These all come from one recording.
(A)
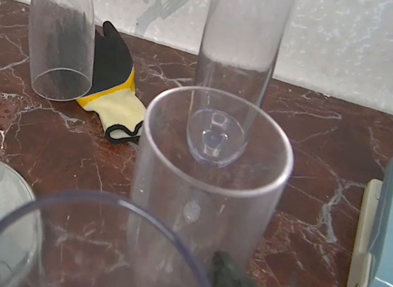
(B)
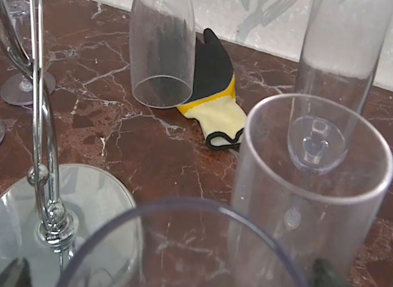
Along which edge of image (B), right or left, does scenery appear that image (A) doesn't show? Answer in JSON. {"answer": "left"}
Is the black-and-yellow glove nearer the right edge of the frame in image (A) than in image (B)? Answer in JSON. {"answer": "no"}
